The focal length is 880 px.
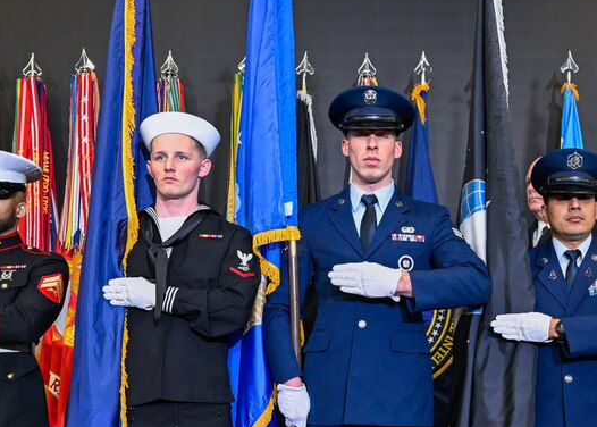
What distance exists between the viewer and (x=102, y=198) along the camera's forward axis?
3.04 m

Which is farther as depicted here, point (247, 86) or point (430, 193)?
point (430, 193)

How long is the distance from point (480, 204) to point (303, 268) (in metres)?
0.66

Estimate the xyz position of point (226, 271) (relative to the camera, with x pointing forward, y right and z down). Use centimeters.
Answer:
(283, -22, 19)

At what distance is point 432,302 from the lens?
2.62 meters

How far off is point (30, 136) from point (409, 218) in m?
2.46

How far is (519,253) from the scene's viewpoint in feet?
9.35

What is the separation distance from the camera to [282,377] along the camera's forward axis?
2.76 meters

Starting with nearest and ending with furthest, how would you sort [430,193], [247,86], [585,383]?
[585,383], [247,86], [430,193]

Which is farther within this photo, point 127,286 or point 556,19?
point 556,19

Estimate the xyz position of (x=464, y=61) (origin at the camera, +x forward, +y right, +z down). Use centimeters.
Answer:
(484, 91, -83)

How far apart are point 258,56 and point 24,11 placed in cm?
235

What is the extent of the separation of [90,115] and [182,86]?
0.53 metres

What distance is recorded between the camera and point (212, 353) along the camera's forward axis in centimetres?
281

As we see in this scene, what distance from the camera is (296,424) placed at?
274 cm

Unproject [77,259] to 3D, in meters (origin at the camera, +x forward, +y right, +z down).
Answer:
(4.24, -1.01, 0.22)

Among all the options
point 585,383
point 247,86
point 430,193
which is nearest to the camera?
point 585,383

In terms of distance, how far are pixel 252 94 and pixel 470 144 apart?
2.62ft

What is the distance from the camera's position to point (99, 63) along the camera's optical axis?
16.5ft

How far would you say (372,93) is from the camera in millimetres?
2934

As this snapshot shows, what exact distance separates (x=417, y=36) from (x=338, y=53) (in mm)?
439

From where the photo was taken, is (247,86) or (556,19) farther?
(556,19)

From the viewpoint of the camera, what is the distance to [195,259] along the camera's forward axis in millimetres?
2849
